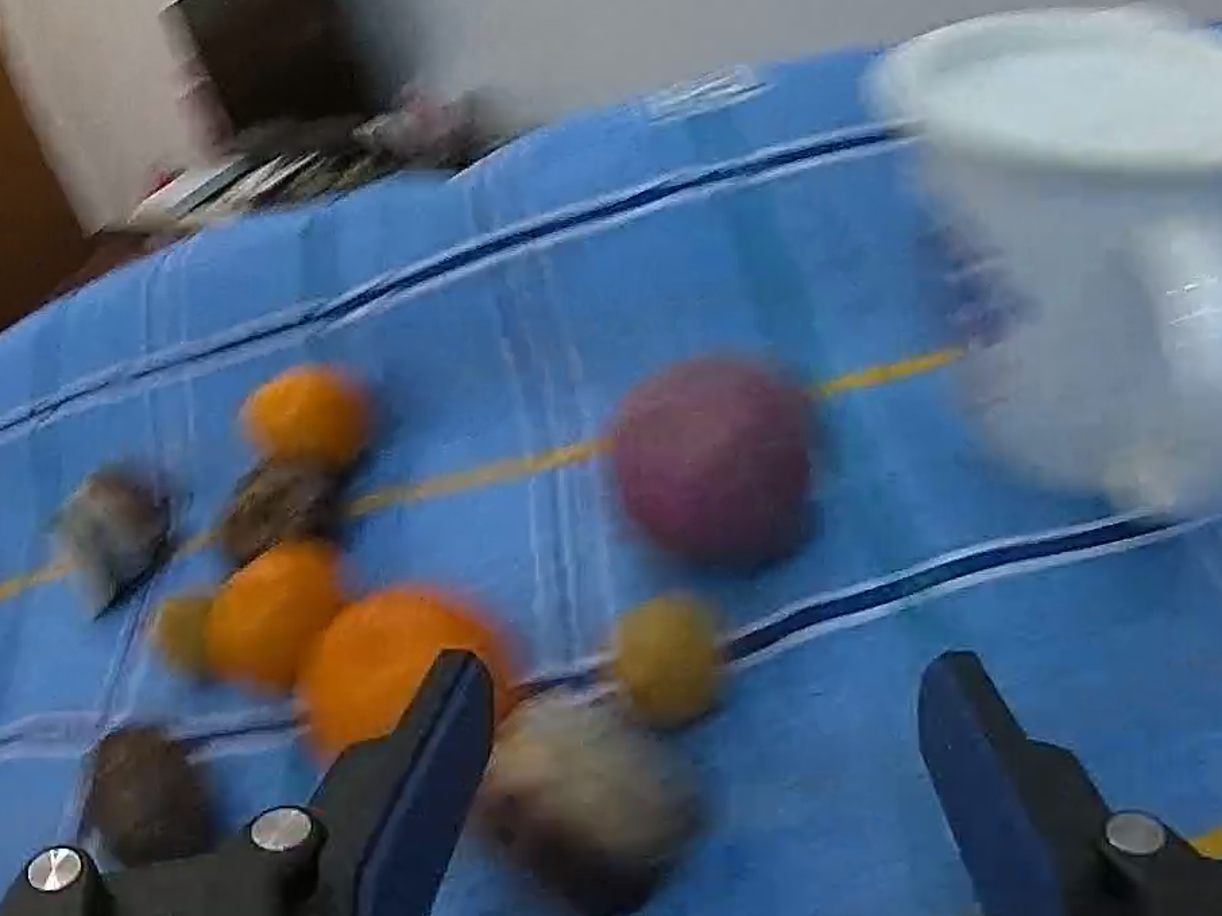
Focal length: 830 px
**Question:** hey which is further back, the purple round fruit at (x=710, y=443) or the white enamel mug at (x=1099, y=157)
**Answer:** The purple round fruit

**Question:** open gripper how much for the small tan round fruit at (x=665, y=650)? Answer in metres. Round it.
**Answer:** 0.02 m

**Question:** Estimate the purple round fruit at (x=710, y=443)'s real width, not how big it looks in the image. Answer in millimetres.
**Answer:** 43 mm

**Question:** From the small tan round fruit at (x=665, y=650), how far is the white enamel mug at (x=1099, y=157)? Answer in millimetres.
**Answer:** 125 mm

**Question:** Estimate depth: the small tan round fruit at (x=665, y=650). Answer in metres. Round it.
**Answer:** 0.16 m

